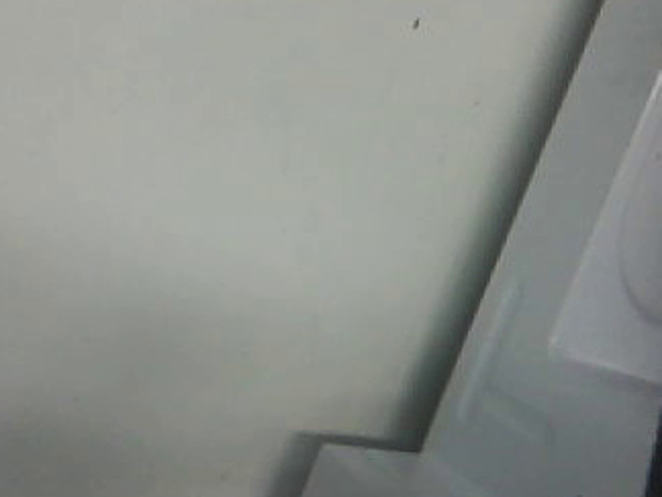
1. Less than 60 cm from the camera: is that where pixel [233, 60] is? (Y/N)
Y
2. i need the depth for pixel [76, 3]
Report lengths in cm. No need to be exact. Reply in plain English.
Looks like 23 cm.
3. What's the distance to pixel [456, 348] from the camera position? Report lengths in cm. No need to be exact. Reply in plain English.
Close to 31 cm.
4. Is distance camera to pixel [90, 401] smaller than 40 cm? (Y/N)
Y
